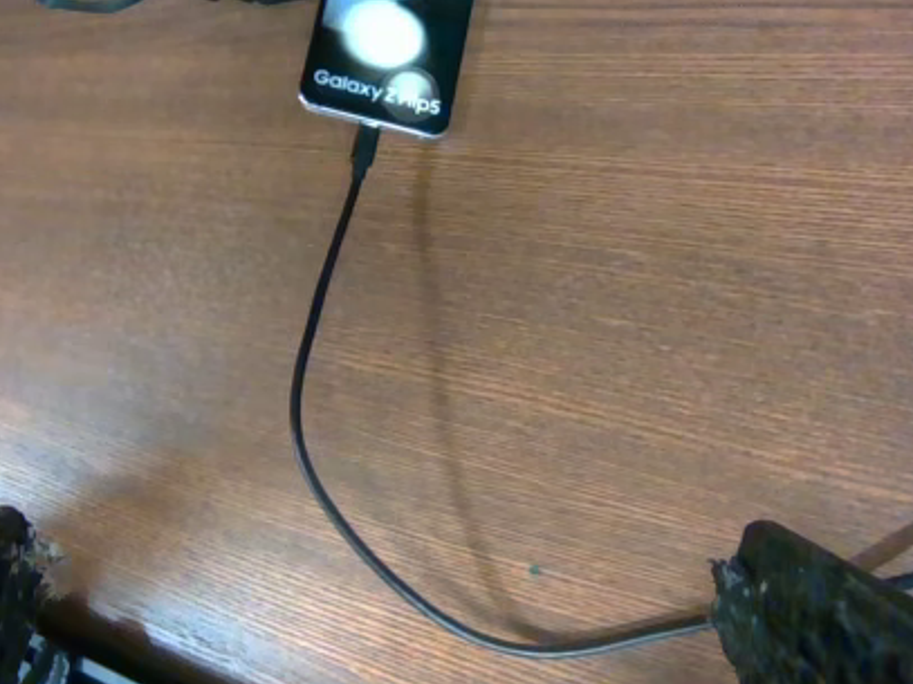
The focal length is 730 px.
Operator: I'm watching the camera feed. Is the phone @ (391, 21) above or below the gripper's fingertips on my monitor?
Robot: Above.
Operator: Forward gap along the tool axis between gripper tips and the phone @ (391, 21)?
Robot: Around 30 cm.
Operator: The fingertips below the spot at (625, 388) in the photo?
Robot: Yes.
